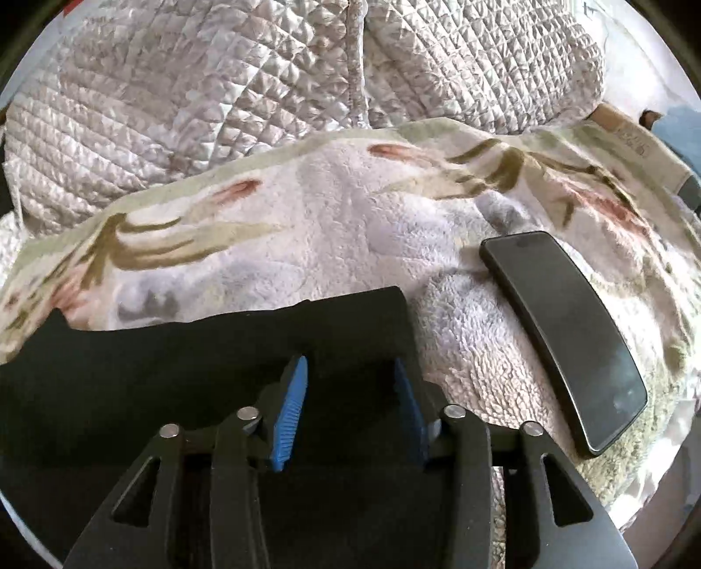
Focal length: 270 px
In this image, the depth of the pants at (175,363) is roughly 4.8 inches.
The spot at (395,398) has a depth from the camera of 4.2 inches.
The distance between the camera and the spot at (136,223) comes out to 9.9 inches.
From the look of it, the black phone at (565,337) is 4.5 inches from the camera.
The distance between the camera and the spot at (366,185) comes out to 8.9 inches.
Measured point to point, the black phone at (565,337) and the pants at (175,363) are 8.5 inches apart.
